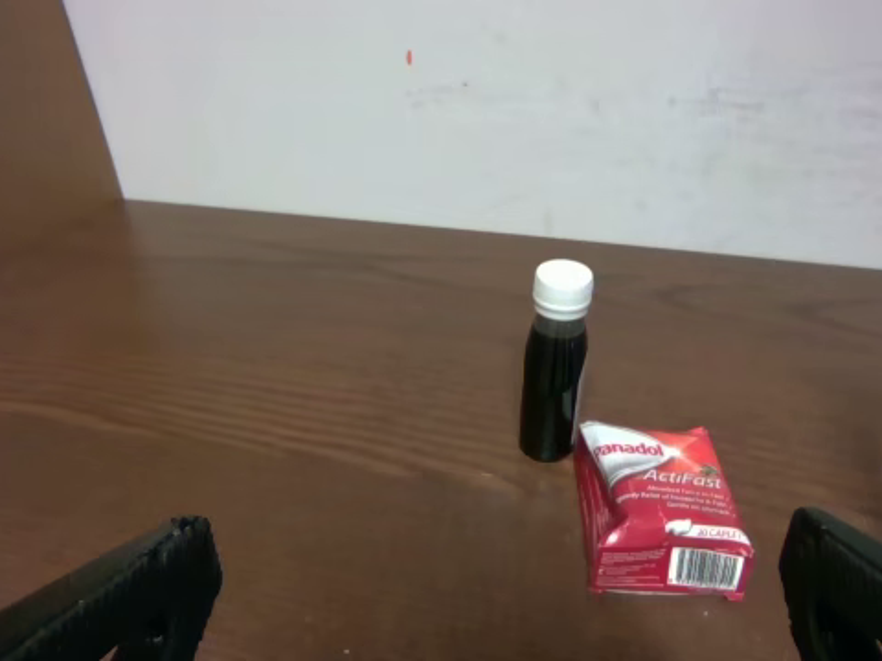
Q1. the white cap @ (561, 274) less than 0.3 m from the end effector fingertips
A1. Yes.

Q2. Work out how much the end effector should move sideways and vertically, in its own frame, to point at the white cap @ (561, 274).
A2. Right 0.038 m / down 0.034 m.

